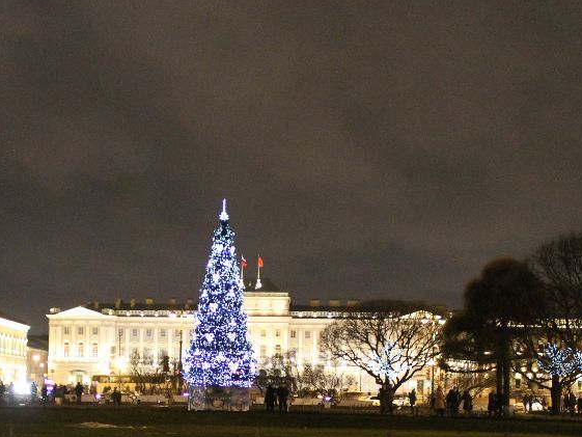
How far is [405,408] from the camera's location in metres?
75.7

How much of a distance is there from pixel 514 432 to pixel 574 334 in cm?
2452

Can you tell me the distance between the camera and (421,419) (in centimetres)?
5148

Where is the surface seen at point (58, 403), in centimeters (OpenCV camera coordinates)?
(-1660, 1319, 7225)

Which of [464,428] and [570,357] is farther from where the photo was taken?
[570,357]

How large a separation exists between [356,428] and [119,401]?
35603 millimetres

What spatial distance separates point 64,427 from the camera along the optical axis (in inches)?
1391

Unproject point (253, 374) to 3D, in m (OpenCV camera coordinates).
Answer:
(-2.25, 9.31, 61.53)

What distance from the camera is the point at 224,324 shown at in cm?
5846

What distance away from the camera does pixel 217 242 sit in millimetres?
60014

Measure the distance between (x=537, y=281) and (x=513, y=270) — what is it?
2772 mm

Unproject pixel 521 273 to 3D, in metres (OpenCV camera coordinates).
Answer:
(14.12, 3.43, 65.25)

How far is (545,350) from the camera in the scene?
6398 cm

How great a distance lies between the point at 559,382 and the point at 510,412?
29.1 feet

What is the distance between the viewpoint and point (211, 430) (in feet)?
108

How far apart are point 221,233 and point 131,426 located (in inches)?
962

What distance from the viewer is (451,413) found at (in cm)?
5757

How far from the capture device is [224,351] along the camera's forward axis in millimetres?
58329

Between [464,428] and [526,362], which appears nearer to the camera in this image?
[464,428]

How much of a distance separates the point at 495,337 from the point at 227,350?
1755cm
